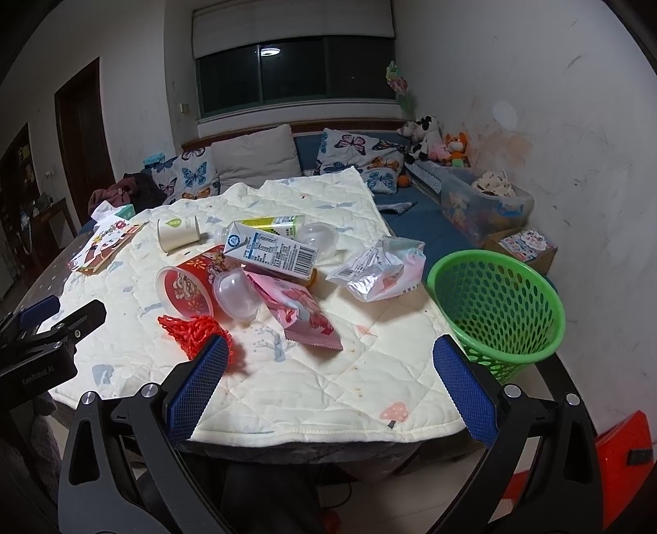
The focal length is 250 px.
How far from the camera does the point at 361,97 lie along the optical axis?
2.15 meters

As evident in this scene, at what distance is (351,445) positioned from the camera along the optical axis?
0.632ft

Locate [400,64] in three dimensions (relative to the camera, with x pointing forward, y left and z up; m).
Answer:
(1.836, -0.686, 1.968)

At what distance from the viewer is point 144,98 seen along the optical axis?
133.5cm

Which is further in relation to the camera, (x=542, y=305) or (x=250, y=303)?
(x=542, y=305)

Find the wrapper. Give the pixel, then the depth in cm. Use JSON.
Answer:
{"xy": [300, 312], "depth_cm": 22.6}

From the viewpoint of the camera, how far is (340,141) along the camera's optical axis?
62.43 inches

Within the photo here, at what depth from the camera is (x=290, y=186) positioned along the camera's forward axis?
27.16 inches

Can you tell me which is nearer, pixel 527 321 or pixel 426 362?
pixel 426 362

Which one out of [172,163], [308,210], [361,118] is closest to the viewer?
[308,210]

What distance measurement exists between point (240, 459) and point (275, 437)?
0.303 feet

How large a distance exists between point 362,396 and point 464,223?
40.02 inches

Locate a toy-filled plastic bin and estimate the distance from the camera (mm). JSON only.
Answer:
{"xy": [485, 206], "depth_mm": 852}

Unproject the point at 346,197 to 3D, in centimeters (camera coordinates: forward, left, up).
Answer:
(60.9, -4.0, 16.7)

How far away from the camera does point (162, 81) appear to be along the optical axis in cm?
130.0

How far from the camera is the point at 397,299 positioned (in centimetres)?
31.6

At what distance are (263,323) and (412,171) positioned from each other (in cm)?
161.0

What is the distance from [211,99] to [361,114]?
1.59 m

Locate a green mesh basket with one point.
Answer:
(497, 304)

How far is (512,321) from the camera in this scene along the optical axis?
438 mm
